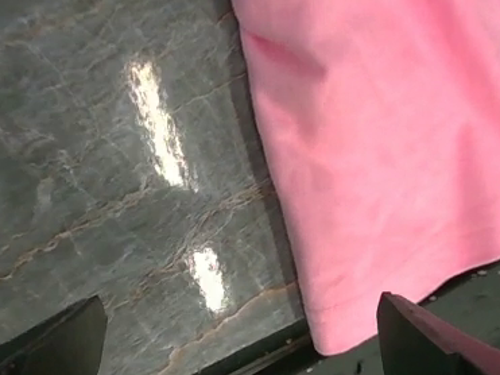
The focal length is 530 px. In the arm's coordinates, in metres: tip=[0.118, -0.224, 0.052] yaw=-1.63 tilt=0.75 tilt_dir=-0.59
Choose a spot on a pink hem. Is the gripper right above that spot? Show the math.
Pink hem: pixel (450, 273)
Spot straight below the gripper: (182, 265)
Error right in the picture ≈ 0.122 m
Error up in the picture ≈ -0.017 m
Picture right, in the arm's axes = (cos(yaw), sin(yaw)) = (cos(-1.63), sin(-1.63)) = (-0.059, -0.998)
Picture up, in the arm's axes = (-sin(yaw), cos(yaw)) = (0.998, -0.059)
Move = error right × picture right + error up × picture up = 0.122 × (-0.059, -0.998) + (-0.017) × (0.998, -0.059) = (-0.024, -0.121) m
New position = tip + move = (0.118, -0.224) + (-0.024, -0.121) = (0.094, -0.345) m
Distance to move = √((-0.024)² + (-0.121)²) = 0.123 m
Lined up (within 0.02 m)? 0.123 ≥ 0.02, so no
